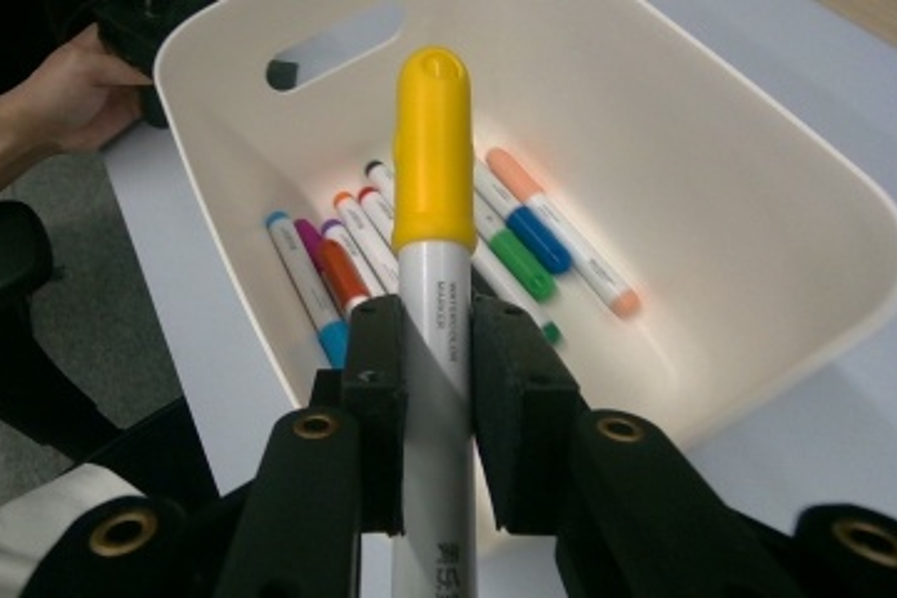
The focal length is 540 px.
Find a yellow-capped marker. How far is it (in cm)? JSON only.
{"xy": [434, 125], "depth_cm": 11.2}
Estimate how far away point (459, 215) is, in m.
0.106
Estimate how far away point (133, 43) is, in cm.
33.7
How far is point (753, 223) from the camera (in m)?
0.208
